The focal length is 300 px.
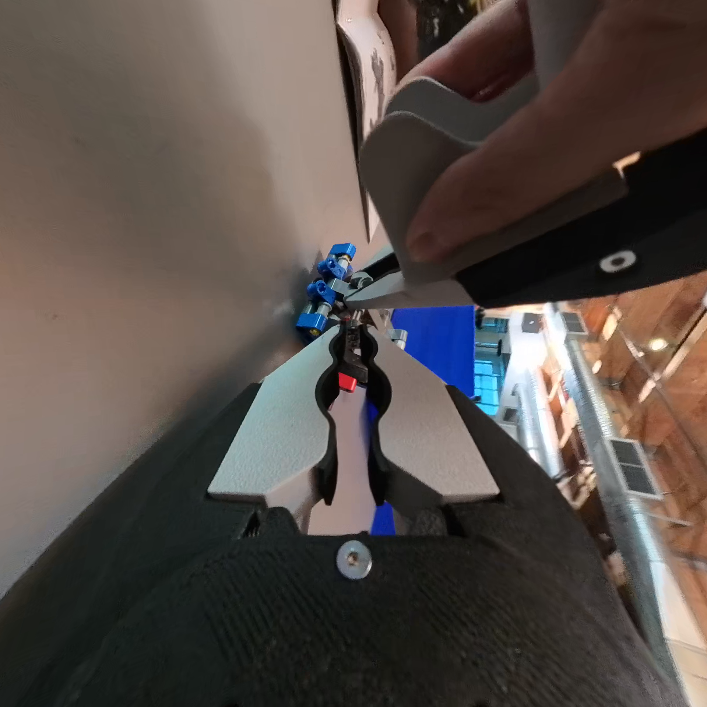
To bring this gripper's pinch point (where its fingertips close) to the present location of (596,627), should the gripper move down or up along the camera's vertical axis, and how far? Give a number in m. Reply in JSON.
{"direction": "down", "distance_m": 0.057}

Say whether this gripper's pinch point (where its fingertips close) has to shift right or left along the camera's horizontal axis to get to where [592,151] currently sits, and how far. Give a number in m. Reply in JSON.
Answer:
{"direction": "right", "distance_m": 0.045}

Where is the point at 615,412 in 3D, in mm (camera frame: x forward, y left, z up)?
(4387, -3869, -874)

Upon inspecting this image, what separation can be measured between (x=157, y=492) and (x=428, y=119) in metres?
0.129

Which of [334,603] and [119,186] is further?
[119,186]

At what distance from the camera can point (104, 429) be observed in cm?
7.0

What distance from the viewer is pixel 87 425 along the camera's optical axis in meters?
0.067

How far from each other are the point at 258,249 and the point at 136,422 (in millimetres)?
75

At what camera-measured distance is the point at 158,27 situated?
0.075m

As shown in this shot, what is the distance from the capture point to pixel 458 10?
21.8 cm

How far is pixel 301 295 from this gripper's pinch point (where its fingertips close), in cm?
3.2

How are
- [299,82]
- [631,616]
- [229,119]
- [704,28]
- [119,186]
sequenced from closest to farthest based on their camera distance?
[704,28], [119,186], [229,119], [299,82], [631,616]

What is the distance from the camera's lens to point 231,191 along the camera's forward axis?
0.338ft

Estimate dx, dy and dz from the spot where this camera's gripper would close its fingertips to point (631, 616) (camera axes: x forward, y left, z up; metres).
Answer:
(2.905, -2.868, -2.727)

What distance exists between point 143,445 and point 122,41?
0.096 m

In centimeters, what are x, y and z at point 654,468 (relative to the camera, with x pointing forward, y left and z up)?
(376.8, -382.4, -146.2)

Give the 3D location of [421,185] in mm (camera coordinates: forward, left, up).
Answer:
(85, -19, 48)

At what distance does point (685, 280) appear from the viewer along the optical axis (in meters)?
3.541

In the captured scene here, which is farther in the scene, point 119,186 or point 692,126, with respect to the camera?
point 119,186

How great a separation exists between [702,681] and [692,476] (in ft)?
6.063

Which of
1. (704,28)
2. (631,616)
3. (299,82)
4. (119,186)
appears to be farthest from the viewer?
(631,616)

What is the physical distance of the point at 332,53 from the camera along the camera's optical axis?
168 mm

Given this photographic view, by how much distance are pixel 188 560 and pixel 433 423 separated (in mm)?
61

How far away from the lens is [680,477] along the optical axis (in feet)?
10.937

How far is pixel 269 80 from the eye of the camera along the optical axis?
0.117 m

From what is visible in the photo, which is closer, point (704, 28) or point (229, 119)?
point (704, 28)

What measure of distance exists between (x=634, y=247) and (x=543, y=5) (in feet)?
0.179
